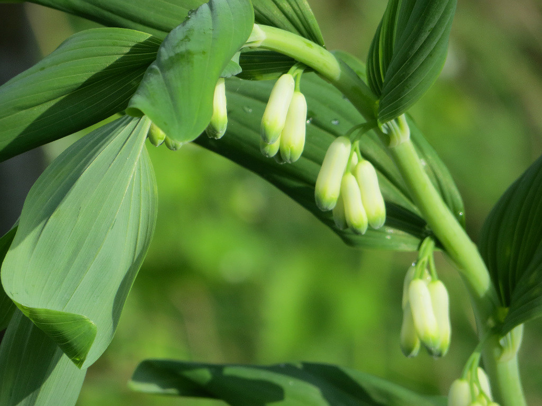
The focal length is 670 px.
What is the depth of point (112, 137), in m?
0.116
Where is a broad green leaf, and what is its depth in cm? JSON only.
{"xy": [317, 142], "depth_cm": 16.0}
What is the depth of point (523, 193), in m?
0.149
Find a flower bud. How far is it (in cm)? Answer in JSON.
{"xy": [441, 315], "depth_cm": 13.9}
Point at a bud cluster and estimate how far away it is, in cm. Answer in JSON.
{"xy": [349, 188], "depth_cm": 13.3}
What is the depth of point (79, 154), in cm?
11.5
